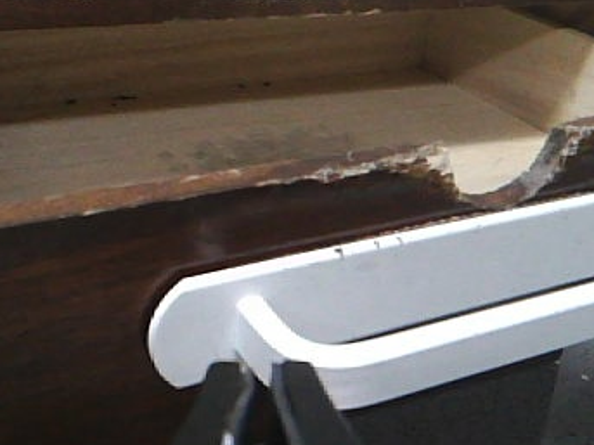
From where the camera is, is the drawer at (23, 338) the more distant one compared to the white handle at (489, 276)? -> nope
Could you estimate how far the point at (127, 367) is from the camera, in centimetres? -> around 16.9 cm
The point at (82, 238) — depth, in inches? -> around 6.0 in
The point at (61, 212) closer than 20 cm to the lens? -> yep
